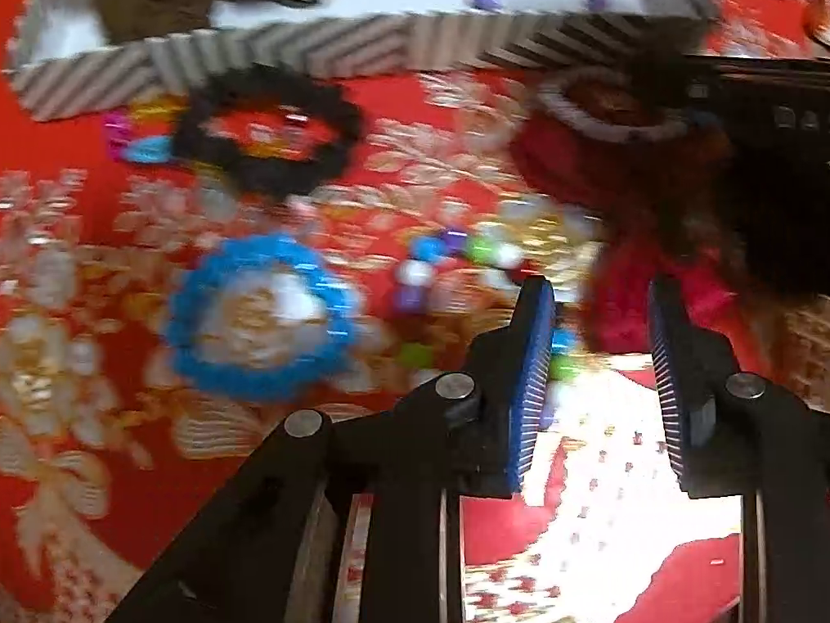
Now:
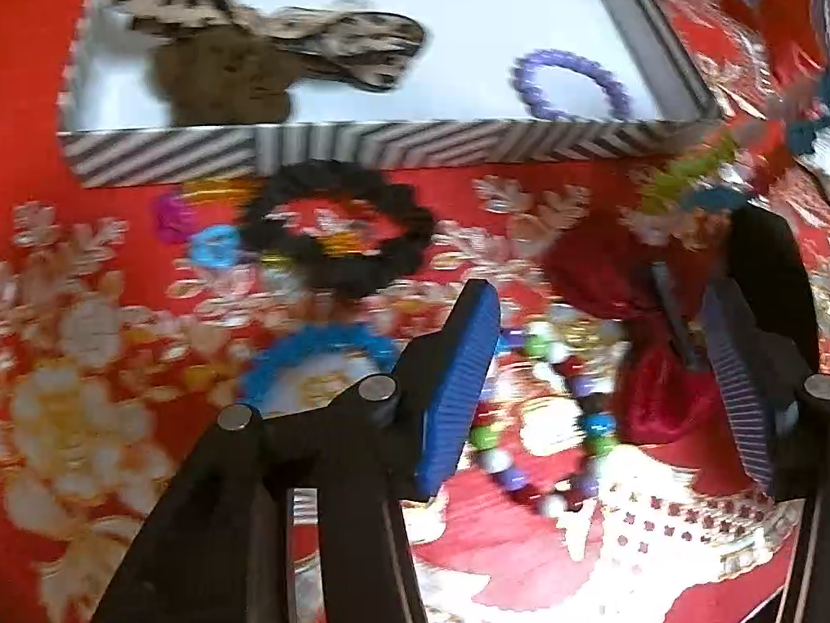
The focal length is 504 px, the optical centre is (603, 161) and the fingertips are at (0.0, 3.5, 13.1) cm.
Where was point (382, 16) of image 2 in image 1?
out of view
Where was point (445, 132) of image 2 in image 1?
[377, 32]
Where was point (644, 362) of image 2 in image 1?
[623, 260]
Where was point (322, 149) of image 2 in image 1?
[243, 55]
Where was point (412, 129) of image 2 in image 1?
[339, 30]
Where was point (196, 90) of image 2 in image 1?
[123, 20]
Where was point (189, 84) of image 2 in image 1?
[118, 16]
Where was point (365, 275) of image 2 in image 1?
[290, 180]
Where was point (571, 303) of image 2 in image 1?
[531, 198]
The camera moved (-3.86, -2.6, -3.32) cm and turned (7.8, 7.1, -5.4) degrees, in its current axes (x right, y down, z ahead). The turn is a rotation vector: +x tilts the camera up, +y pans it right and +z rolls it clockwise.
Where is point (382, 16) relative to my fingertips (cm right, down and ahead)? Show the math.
Same point in image 1: out of view, so can't triangulate
Estimated depth: about 18.4 cm
Right of the camera: about -9.0 cm
Down from the camera: about -5.8 cm
Offset = (right, down, depth) - fingertips = (-9.0, -5.8, 18.4) - (0.0, 3.5, 13.1) = (-9.0, -9.3, 5.3) cm
If I closed now, would that point be between the fingertips? no
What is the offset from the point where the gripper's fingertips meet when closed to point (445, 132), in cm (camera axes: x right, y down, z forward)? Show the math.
Same point in image 1: (377, 32)
Lens distortion: too large to triangulate
Estimated depth: about 18.9 cm
Right of the camera: about -6.2 cm
Down from the camera: about -1.1 cm
Offset = (right, down, depth) - fingertips = (-6.2, -1.1, 18.9) - (0.0, 3.5, 13.1) = (-6.2, -4.6, 5.8) cm
If I closed now, would that point be between the fingertips? no
